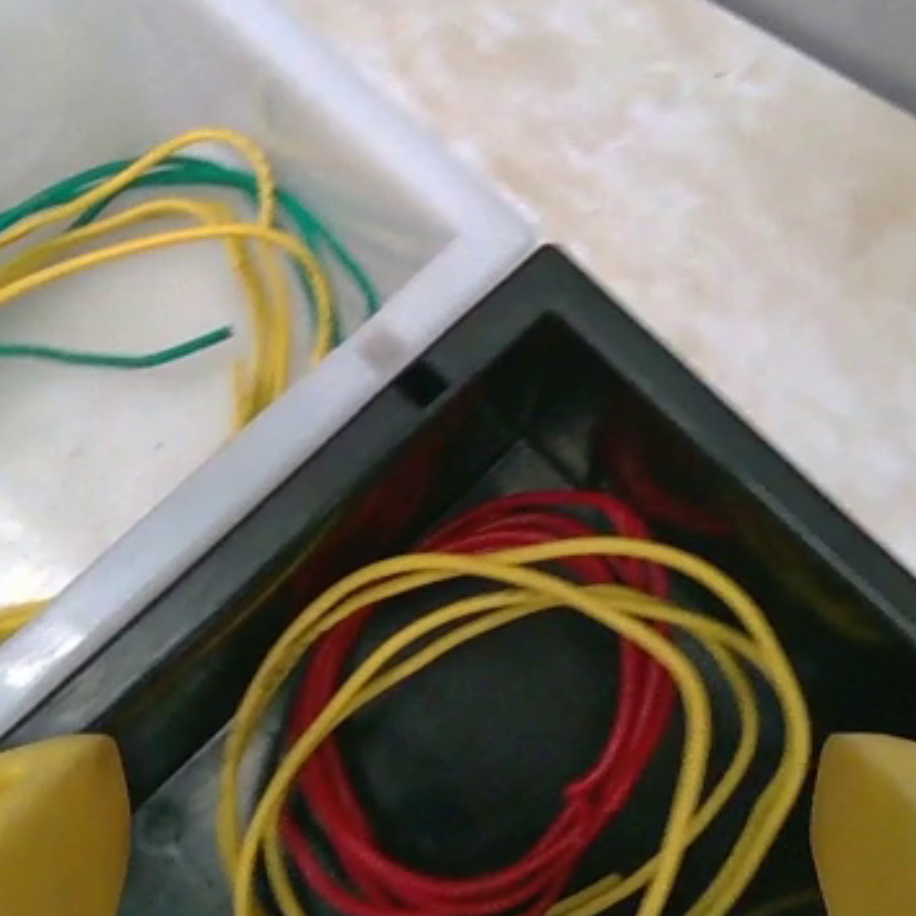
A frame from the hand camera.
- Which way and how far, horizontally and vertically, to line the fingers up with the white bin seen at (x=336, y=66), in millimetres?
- 25 millimeters left, then 44 millimeters up
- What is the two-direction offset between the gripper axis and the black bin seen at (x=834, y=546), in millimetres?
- 60 millimeters right, then 21 millimeters down
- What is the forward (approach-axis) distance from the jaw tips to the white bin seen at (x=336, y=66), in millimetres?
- 141 millimeters
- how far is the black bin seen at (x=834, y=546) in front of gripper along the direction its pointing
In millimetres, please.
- 70 millimeters
